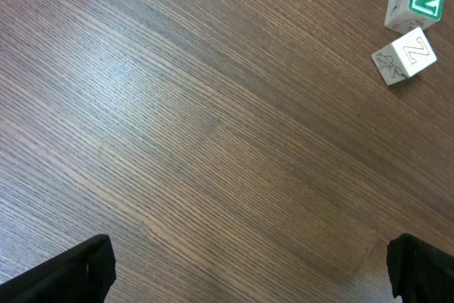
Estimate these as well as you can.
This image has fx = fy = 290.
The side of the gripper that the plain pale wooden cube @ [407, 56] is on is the right.
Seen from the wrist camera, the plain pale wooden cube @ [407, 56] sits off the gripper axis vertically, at 37 mm up.
